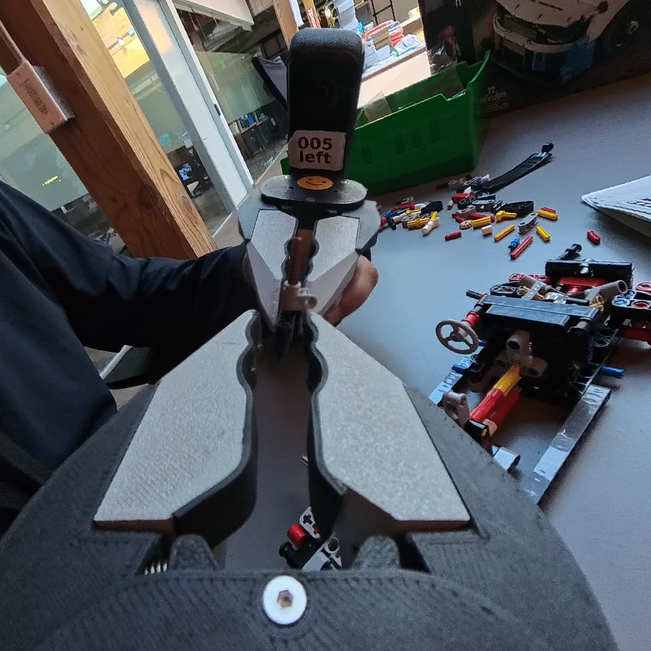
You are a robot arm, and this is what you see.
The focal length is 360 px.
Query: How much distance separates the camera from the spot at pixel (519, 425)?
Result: 20.4 centimeters
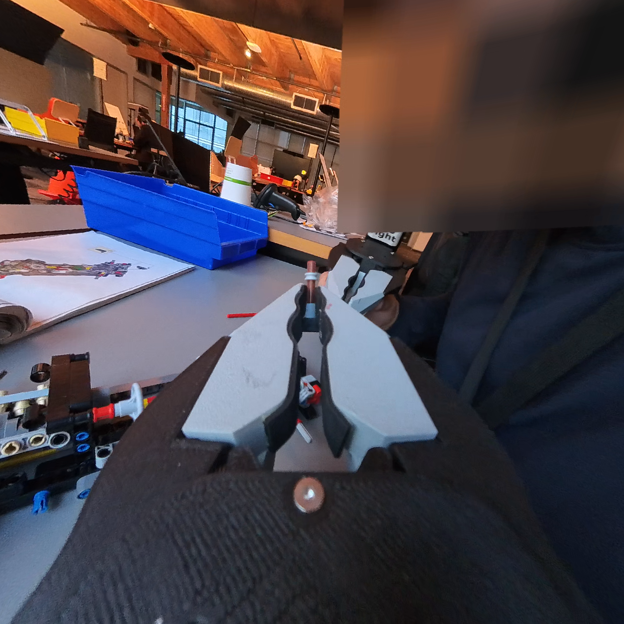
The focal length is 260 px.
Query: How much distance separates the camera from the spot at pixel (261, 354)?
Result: 8.7 centimeters
